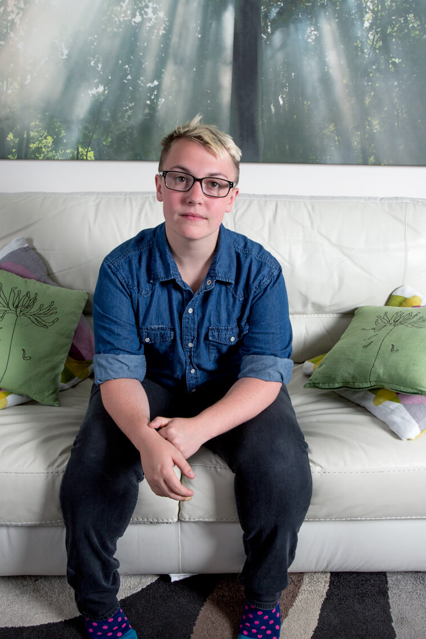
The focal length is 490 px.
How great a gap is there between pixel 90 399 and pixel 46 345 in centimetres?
26

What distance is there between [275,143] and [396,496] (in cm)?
136

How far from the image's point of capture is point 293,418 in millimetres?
1160

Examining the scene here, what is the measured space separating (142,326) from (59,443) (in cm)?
33

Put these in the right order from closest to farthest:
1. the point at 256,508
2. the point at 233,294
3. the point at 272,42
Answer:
the point at 256,508, the point at 233,294, the point at 272,42

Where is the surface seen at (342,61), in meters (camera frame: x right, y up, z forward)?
(0.49, 0.97, 1.82)

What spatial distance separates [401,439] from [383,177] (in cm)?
120

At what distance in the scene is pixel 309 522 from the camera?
115cm

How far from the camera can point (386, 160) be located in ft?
6.32

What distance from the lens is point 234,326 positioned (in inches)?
47.7

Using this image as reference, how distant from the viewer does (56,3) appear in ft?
5.70

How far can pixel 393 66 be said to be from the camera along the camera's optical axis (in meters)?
1.83

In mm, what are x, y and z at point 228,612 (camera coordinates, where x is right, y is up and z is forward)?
(34, -673, 1129)

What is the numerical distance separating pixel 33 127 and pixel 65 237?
56 cm

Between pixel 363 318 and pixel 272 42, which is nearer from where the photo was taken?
pixel 363 318

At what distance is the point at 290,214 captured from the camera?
164 centimetres

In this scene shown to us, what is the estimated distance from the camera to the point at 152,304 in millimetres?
1186

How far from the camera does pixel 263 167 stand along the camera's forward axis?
6.36ft

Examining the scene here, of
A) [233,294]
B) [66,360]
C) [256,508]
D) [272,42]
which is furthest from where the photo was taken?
[272,42]

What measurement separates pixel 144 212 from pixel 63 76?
669 mm

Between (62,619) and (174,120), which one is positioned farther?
(174,120)

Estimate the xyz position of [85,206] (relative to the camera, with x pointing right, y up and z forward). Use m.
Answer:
(-0.43, 0.38, 1.62)

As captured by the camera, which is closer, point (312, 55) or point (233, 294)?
point (233, 294)
